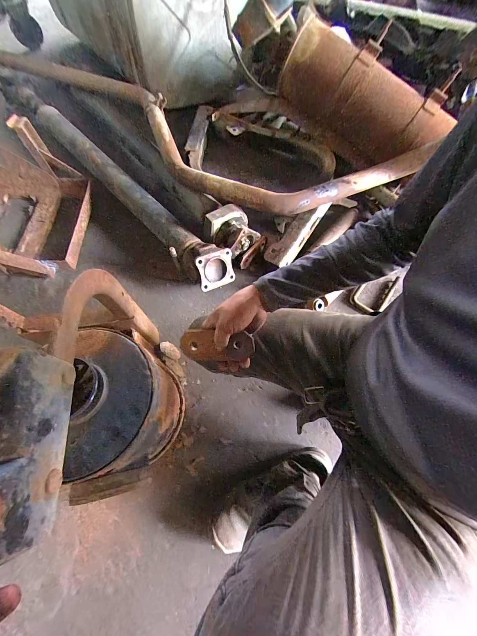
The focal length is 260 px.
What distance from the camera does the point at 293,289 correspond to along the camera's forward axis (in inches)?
16.66

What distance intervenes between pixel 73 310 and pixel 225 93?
169.6 cm

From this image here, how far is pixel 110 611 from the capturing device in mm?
531

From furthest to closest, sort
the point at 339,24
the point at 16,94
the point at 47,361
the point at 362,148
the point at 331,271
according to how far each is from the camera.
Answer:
1. the point at 16,94
2. the point at 339,24
3. the point at 362,148
4. the point at 331,271
5. the point at 47,361

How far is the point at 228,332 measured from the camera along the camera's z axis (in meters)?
0.423

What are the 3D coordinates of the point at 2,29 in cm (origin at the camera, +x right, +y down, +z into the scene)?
(-144.8, -177.0, 157.0)

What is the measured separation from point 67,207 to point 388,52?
1.418m

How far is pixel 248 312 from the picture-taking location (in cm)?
41.3

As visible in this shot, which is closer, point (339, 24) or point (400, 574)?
point (400, 574)

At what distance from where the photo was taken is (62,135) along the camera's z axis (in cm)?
105.3

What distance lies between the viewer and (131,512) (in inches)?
23.54

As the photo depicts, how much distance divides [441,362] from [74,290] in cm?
41.2

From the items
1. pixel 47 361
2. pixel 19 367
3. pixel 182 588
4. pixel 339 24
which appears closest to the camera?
pixel 19 367

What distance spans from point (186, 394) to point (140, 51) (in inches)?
58.72

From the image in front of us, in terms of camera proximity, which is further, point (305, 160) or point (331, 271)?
point (305, 160)

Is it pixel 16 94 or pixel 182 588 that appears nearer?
pixel 182 588

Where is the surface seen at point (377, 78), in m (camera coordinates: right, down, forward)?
(0.410, -0.708, 0.756)

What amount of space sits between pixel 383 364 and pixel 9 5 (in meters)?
2.912

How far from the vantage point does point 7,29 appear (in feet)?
5.156

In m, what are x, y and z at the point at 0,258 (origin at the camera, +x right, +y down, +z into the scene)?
(-0.710, -0.177, 0.763)

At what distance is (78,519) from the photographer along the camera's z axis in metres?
0.582

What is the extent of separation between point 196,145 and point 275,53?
15.59 inches

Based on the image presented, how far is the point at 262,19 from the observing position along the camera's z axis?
32.35 inches
